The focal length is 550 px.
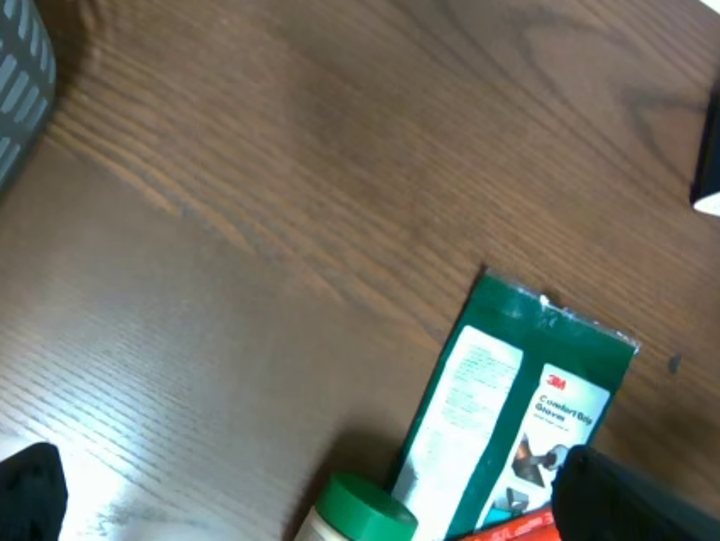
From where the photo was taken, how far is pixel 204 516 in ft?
1.22

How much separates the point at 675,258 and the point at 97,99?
1.492 feet

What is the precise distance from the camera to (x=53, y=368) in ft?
1.15

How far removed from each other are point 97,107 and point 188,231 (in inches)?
4.07

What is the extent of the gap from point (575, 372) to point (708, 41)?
11.46 inches

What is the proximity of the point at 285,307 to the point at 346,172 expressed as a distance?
10.7 centimetres

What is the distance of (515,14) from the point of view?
0.43 metres

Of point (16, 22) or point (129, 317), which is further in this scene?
point (129, 317)

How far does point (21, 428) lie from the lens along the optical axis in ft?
1.13

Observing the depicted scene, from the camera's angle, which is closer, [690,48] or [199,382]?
[199,382]

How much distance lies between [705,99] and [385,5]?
0.27 meters

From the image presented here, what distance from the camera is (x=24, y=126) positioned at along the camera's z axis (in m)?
0.30

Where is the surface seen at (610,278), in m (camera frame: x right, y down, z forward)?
(0.195, 0.007, 0.451)

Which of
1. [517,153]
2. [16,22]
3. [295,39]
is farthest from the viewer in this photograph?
[517,153]

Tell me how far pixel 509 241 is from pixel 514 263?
1.7 cm

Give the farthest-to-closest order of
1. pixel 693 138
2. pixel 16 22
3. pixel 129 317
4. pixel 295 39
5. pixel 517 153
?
pixel 693 138, pixel 517 153, pixel 295 39, pixel 129 317, pixel 16 22

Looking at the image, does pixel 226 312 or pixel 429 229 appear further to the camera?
pixel 429 229

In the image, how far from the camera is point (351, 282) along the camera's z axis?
0.40 meters

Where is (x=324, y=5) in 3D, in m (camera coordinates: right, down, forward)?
(-0.026, -0.190, 0.398)

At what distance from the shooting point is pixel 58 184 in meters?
0.35

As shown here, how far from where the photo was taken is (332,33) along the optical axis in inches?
15.71

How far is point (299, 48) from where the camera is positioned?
0.39m

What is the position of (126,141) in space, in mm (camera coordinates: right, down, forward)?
(-160, -88, 363)
